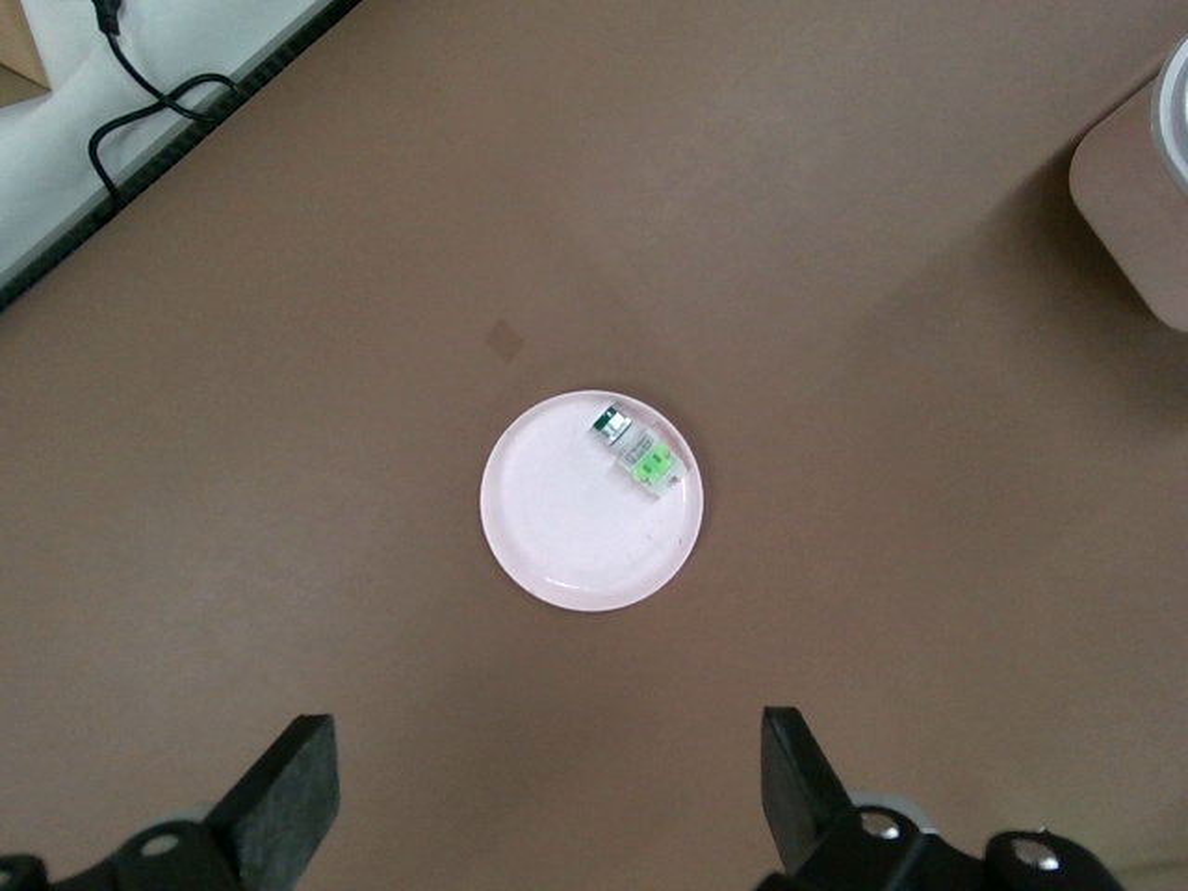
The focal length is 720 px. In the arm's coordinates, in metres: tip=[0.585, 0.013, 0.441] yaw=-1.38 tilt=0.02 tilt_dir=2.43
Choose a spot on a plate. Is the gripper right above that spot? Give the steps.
Plate: at (576, 529)
Spot straight below the gripper: (595, 475)
Gap right in the picture: about -0.016 m
Gap up in the picture: about -0.046 m
Picture right, in the arm's axes = (cos(yaw), sin(yaw)) = (cos(-1.38), sin(-1.38)) = (0.190, -0.982)
Picture up, in the arm's axes = (-sin(yaw), cos(yaw)) = (0.982, 0.190)
Move = gap right * picture right + gap up * picture up = -0.016 * (0.190, -0.982) + (-0.046) * (0.982, 0.190) = (-0.048, 0.007) m
Goal = tip + move = (0.585, 0.013) + (-0.048, 0.007) = (0.537, 0.020) m
Distance to move = sqrt((-0.048)^2 + 0.007^2) = 0.049 m
Lined up (within 0.02 m)? 0.049 >= 0.02, so no
